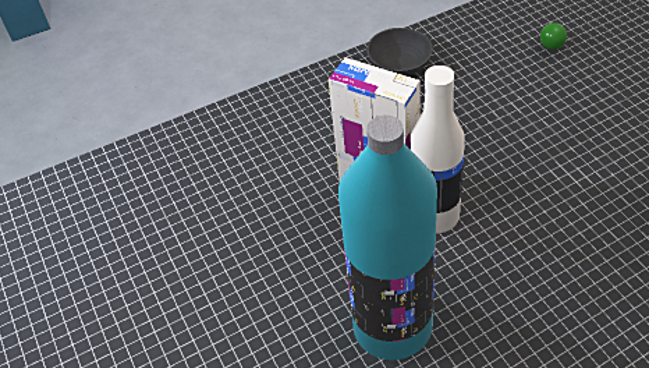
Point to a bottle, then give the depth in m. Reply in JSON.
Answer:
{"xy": [442, 144], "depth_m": 0.833}

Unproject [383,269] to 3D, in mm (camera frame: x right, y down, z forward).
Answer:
(54, 78, 718)

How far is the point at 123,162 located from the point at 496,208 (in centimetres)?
48.9

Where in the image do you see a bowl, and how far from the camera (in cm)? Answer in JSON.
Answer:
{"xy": [400, 50], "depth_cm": 115.7}

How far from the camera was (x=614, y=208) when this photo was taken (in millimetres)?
945

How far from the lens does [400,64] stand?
3.737ft

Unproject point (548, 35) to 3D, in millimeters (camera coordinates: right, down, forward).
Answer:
(327, -217, 1115)

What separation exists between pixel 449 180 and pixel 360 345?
20.3 cm

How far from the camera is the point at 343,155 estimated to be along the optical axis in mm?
952

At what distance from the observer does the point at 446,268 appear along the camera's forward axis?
91.4cm

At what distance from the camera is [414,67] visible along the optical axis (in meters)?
1.091

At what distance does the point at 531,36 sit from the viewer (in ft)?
3.814

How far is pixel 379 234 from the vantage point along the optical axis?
0.678 metres

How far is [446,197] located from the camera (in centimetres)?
89.5

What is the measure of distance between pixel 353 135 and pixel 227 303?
23.5 centimetres

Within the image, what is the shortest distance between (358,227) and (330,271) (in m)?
0.252
